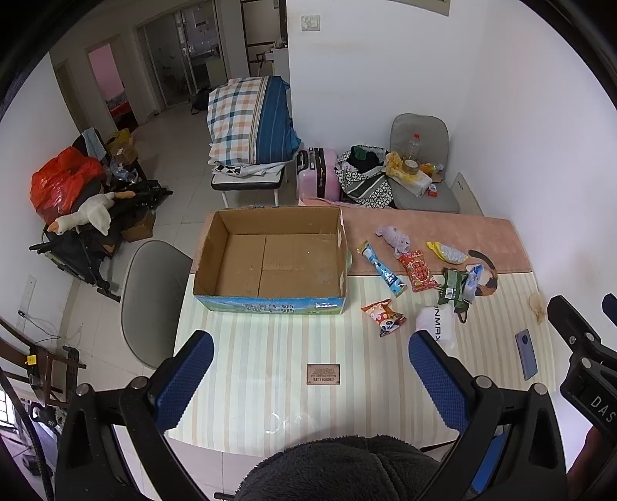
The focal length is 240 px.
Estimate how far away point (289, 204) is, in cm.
167.8
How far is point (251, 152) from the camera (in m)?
1.157
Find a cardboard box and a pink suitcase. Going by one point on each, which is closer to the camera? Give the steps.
Cardboard box: pixel (266, 259), depth ≈ 62.1 cm
Pink suitcase: pixel (316, 164), depth ≈ 118.9 cm
Compare the depths: 62.1 < 118.9
Closer to the camera: cardboard box
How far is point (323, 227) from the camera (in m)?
0.644
